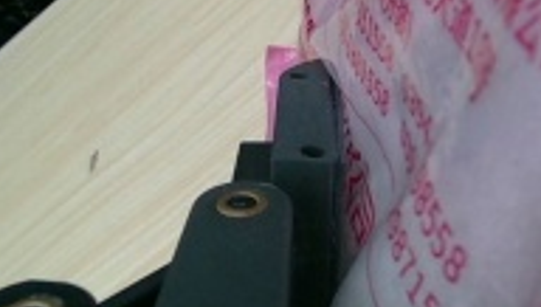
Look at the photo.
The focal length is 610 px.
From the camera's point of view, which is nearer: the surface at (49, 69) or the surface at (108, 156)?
That would be the surface at (108, 156).
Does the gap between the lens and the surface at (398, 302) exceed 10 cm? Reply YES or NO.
NO
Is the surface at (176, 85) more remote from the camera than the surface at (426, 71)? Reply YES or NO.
YES
